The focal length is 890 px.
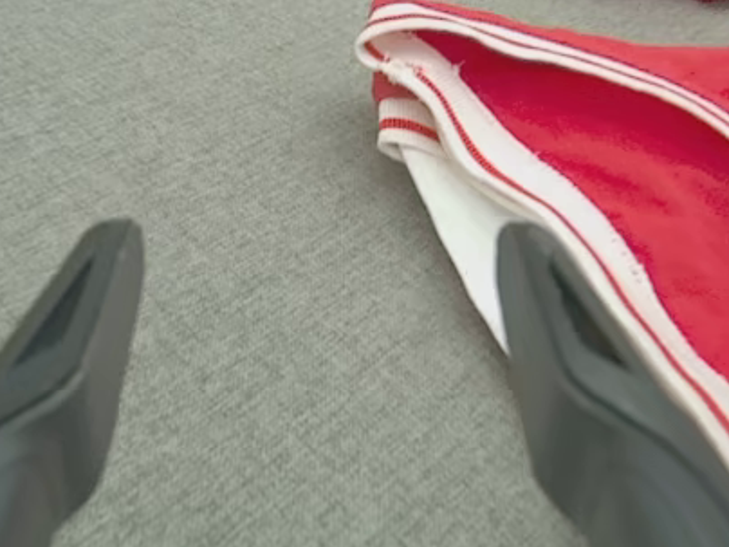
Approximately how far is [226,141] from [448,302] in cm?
7.2

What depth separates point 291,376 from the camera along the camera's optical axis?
175mm

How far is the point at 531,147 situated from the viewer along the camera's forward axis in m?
0.217

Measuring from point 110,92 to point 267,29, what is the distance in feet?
0.197

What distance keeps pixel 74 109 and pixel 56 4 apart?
0.197 feet

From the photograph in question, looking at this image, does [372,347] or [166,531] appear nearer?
[166,531]

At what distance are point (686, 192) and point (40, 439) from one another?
174mm

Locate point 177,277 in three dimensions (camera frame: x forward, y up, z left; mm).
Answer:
(187, 0, 40)

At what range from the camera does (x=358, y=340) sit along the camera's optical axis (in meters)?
0.185

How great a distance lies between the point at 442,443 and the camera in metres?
0.172

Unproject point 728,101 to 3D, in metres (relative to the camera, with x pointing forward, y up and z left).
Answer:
(0.226, 0.044, -0.092)

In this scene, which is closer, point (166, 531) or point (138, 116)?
point (166, 531)

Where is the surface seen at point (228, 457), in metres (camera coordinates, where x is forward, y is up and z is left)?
(0.160, -0.033, 0.025)

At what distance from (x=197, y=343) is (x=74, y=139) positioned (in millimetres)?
72

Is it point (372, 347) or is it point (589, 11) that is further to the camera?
point (589, 11)

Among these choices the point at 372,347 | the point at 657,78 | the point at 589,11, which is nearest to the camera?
the point at 372,347

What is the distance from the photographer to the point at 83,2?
0.264m

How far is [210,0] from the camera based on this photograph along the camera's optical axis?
0.276 meters

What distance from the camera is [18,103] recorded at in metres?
0.220

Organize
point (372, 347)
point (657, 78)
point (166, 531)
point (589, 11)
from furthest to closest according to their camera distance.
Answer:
point (589, 11) > point (657, 78) > point (372, 347) > point (166, 531)

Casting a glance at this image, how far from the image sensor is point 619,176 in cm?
21.2

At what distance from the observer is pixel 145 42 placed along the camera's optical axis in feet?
0.825

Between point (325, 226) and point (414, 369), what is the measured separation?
0.044 metres
